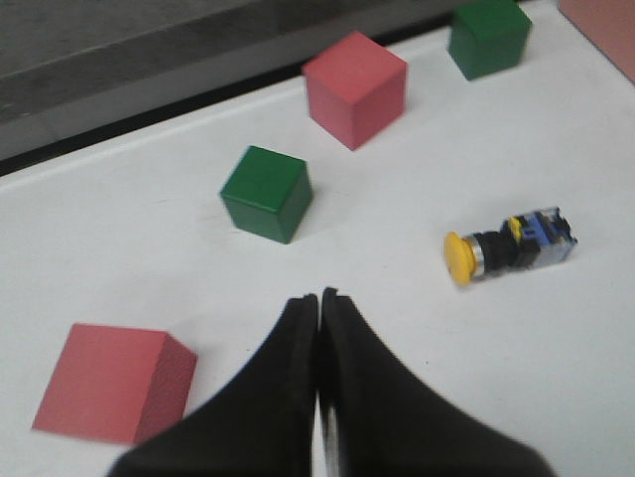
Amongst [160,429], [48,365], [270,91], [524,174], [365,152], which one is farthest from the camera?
[270,91]

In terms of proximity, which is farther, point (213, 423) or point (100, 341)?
point (100, 341)

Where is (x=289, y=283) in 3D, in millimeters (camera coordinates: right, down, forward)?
(-22, 50, 362)

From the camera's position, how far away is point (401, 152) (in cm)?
41.1

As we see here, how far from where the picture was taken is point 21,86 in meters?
0.38

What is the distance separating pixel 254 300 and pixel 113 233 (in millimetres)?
138

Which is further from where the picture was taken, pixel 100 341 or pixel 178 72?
pixel 178 72

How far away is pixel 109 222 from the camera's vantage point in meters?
0.41

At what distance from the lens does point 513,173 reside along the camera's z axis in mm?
385

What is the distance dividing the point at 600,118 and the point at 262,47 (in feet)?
0.95

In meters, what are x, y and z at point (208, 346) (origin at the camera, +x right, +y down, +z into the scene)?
(-0.077, 0.091, 0.344)

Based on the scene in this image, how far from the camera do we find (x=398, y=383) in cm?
7.8

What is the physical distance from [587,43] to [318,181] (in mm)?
281

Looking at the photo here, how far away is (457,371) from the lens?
12.47 inches

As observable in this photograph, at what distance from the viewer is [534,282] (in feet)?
1.11

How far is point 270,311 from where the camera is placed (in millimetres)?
352

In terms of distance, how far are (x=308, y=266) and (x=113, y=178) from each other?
198 mm

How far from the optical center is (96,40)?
1.245ft

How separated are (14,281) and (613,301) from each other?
1.447 ft

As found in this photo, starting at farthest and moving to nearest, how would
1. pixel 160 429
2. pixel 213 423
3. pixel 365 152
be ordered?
1. pixel 365 152
2. pixel 160 429
3. pixel 213 423

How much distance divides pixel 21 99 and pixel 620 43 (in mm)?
493

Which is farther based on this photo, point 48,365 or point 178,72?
point 178,72

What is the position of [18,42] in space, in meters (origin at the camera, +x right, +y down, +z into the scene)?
(-0.238, -0.138, 0.390)
